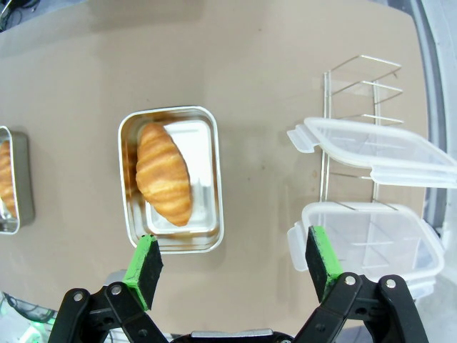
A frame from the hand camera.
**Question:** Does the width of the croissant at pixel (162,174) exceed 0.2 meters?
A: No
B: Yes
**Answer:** A

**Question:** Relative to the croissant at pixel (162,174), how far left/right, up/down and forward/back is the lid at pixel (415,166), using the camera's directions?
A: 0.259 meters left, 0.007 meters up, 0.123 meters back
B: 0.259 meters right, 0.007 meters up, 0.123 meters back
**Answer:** B

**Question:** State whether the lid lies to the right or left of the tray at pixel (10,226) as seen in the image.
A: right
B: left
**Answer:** A

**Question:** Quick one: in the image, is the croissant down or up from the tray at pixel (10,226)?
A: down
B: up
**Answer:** B

